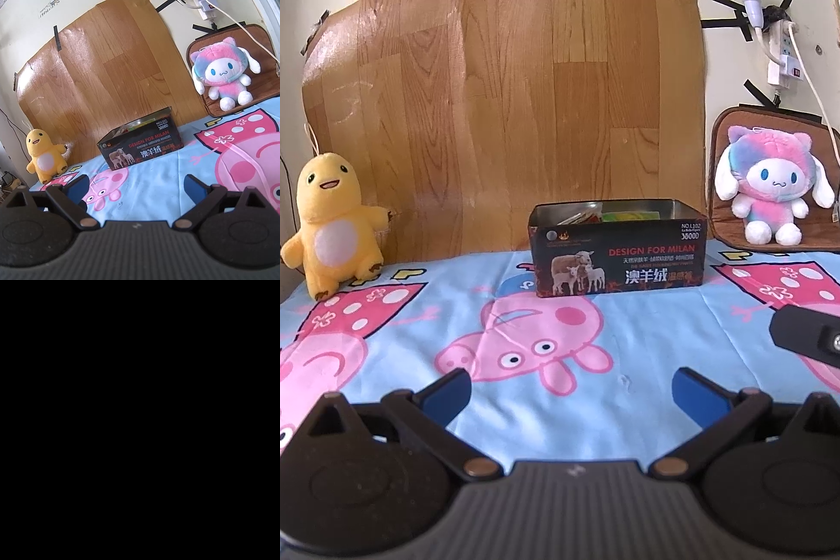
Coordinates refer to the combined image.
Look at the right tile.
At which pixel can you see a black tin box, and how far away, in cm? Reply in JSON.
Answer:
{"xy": [619, 250], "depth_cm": 33.8}

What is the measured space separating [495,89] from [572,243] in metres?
0.322

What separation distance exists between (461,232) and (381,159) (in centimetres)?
21.5

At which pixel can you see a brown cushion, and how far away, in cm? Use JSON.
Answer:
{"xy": [827, 224], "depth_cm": 52.0}

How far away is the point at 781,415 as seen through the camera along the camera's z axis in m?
0.072

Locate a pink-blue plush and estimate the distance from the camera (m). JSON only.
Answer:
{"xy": [769, 181], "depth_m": 0.403}

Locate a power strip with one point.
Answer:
[783,56]

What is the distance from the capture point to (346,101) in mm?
424

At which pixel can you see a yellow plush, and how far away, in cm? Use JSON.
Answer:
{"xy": [333, 224], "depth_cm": 38.5}

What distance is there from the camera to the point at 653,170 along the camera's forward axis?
0.524 metres

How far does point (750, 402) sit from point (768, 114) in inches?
23.80

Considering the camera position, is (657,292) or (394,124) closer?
(657,292)

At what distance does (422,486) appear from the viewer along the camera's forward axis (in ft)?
0.160

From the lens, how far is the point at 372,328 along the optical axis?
32.4cm

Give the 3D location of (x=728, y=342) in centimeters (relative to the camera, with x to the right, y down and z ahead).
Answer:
(15.4, 5.6, 26.1)

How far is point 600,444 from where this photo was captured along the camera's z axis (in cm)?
18.8

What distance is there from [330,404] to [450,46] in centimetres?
55.1

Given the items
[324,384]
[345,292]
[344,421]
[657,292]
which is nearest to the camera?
[344,421]

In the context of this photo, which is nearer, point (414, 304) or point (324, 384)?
point (324, 384)

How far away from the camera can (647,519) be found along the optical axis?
41 millimetres

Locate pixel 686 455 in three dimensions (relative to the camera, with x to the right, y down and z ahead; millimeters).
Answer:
(28, 38, 59)

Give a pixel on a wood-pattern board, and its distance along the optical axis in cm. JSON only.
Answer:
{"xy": [504, 129], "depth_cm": 48.7}

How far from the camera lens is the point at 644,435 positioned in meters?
0.191
